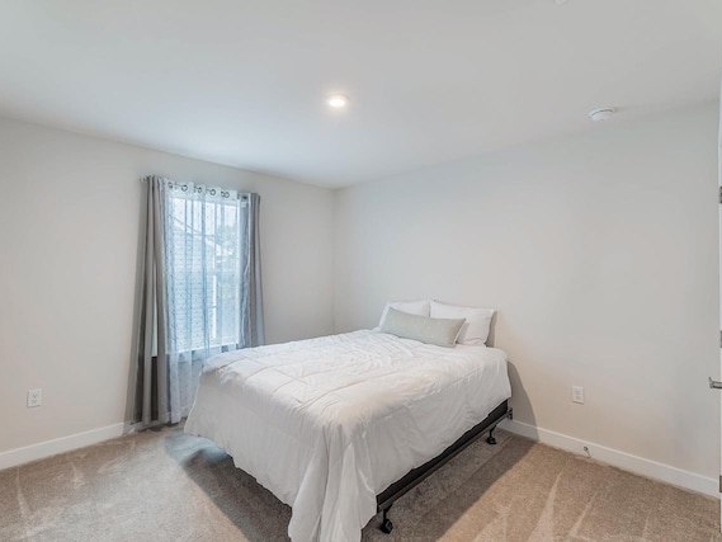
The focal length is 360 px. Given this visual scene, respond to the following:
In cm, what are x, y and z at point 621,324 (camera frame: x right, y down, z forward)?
(179, 37, 247)

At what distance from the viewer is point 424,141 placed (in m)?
2.89

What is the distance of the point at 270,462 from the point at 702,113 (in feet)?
10.6

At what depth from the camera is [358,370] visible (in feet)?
7.41

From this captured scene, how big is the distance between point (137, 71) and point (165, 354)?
7.06ft

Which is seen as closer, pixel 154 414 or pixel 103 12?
pixel 103 12

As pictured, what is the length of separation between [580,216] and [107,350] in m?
3.78

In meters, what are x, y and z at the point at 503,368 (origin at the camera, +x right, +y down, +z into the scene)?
(1.09, 0.75, 2.75)

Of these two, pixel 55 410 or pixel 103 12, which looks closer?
pixel 103 12

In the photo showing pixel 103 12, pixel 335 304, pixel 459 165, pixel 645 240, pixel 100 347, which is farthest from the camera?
pixel 335 304

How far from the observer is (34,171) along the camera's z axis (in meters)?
2.52

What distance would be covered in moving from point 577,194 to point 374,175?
200 centimetres

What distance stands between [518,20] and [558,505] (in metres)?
2.49

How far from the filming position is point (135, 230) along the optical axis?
2973 mm

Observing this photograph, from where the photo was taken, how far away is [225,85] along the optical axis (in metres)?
2.01

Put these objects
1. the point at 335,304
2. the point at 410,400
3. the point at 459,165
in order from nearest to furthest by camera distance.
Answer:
the point at 410,400 < the point at 459,165 < the point at 335,304

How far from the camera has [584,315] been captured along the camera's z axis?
2.62 meters

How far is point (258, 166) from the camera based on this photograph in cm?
359

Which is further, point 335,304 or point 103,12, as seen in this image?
point 335,304

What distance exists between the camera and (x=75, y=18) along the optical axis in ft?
4.85

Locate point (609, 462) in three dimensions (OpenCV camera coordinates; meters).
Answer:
(1.73, 1.33, 2.50)

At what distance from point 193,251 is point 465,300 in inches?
99.3

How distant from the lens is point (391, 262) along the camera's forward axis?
12.8ft
